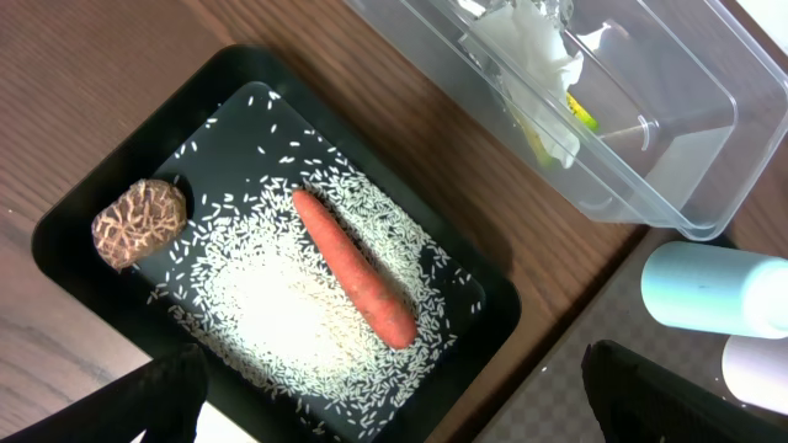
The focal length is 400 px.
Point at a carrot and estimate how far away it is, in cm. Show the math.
Position in the image: (382, 308)
Opposite edges: (294, 191), (408, 344)
Span in the image = sqrt((408 - 294)**2 + (344 - 191)**2) = 191 px
True span ~ 13.5 cm
Distance from the camera = focal length * true span / span in the image = 400 * 13.5 / 191 = 28.3 cm
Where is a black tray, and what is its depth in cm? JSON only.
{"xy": [111, 291], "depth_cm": 26.6}
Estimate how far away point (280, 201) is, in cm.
29.2
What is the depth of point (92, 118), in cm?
27.0
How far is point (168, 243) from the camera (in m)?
0.277
